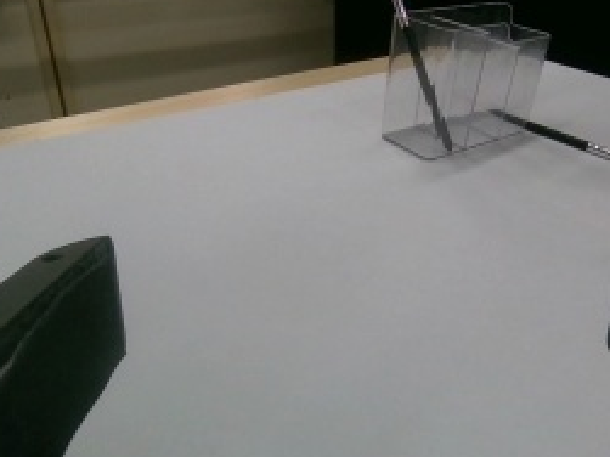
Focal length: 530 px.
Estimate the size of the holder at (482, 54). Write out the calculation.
Physical size ~ 12.4 cm
Edge pixels: (458, 152), (473, 5)
Size in the image = sqrt((473 - 458)**2 + (152 - 5)**2) = 148 px
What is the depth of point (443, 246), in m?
0.314
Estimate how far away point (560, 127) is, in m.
0.483
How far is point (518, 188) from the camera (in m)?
0.381
